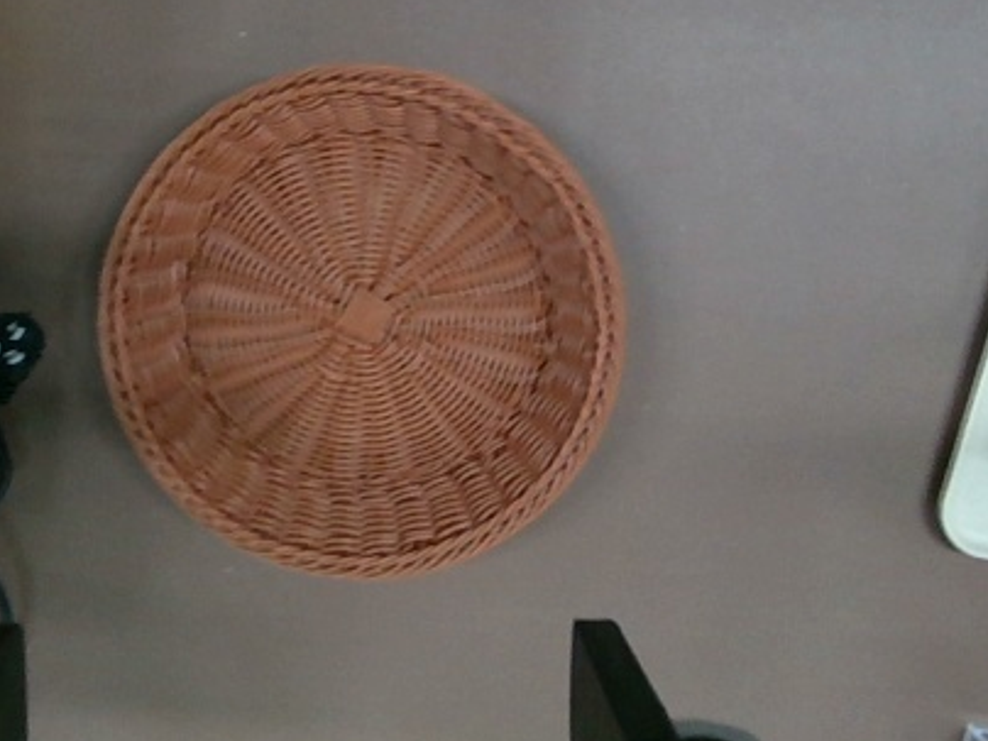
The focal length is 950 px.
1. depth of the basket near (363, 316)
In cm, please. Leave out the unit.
56.1
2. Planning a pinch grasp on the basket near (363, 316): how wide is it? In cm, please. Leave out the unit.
28.7
